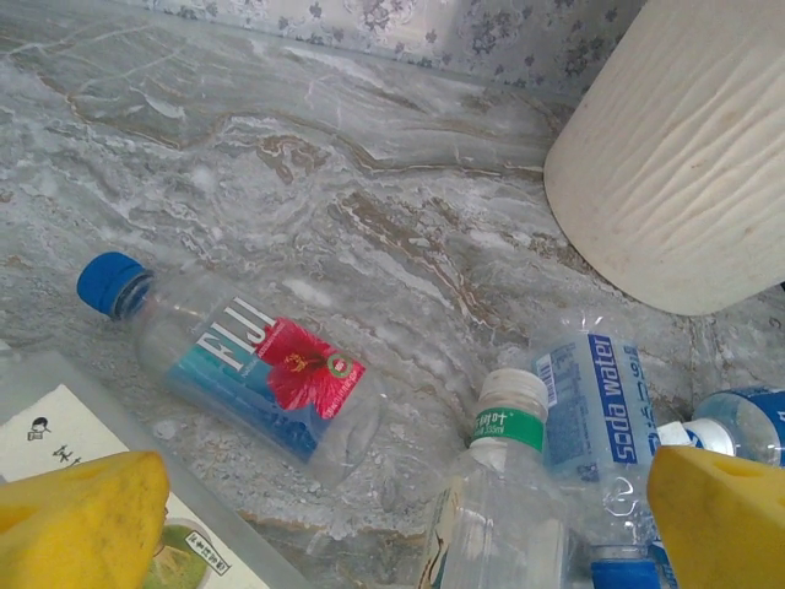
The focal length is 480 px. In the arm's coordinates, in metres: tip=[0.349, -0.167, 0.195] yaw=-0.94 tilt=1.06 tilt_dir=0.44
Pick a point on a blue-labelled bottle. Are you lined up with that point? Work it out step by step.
Blue-labelled bottle: at (243, 362)
Spot straight below the gripper: (287, 555)
Gap right in the picture ≈ -0.037 m
Gap up in the picture ≈ 0.074 m
Picture right, in the arm's axes = (cos(yaw), sin(yaw)) = (cos(-0.94), sin(-0.94)) = (0.590, -0.808)
Picture up, in the arm's axes = (-sin(yaw), cos(yaw)) = (0.808, 0.590)
Move = gap right · picture right + gap up · picture up = -0.037 · (0.590, -0.808) + 0.074 · (0.808, 0.590) = (0.038, 0.074) m
New position = tip + move = (0.349, -0.167) + (0.038, 0.074) = (0.387, -0.093) m
Distance to move = √(0.038² + 0.074²) = 0.083 m
Lined up (within 0.02 m)? 0.083 ≥ 0.02, so no
